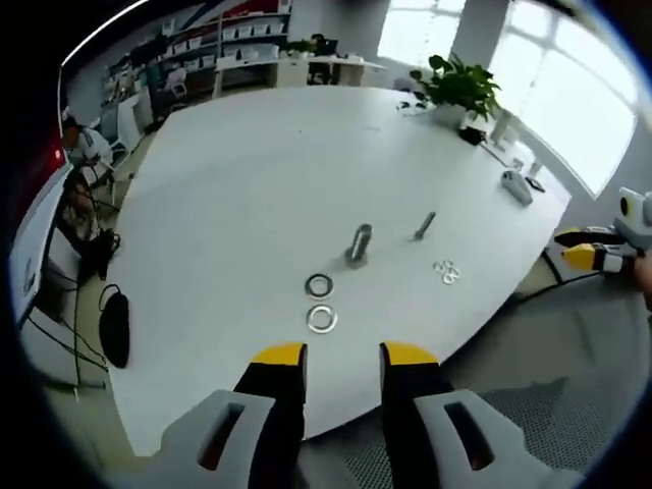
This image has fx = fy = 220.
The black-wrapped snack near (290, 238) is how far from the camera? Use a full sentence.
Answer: I don't see any black-wrapped snack in this image.
